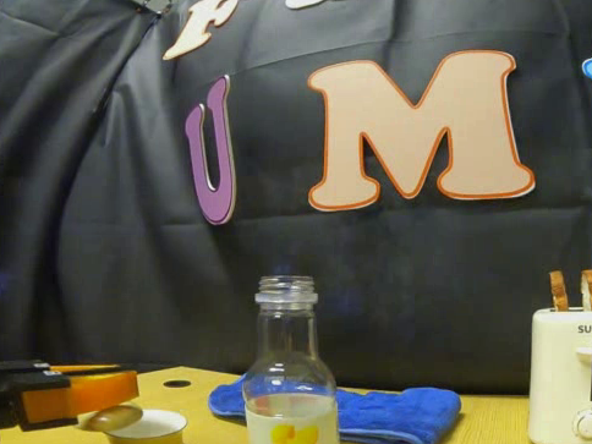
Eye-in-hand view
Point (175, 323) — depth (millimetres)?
738 mm

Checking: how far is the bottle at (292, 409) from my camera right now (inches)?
7.6 in

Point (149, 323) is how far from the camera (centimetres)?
73.2 cm

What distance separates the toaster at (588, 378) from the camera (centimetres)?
22.8 cm

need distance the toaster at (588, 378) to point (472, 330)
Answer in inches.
10.5 in

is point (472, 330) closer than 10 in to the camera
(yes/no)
No

